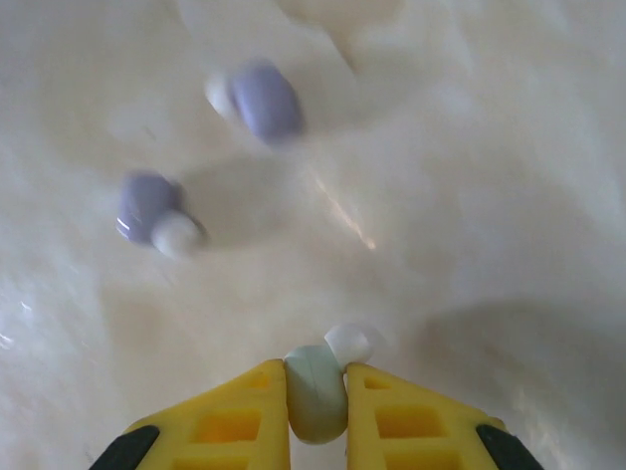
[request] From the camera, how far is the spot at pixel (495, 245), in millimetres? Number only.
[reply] 99
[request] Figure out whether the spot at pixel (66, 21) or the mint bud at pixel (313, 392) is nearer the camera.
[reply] mint bud at pixel (313, 392)
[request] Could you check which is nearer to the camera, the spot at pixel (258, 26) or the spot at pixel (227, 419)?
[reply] spot at pixel (227, 419)
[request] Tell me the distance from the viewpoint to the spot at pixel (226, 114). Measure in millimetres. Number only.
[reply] 119
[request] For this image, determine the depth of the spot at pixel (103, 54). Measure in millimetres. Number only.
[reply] 133
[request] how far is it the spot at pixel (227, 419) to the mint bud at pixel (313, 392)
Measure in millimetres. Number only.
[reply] 21
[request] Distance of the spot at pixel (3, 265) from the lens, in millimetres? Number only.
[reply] 136
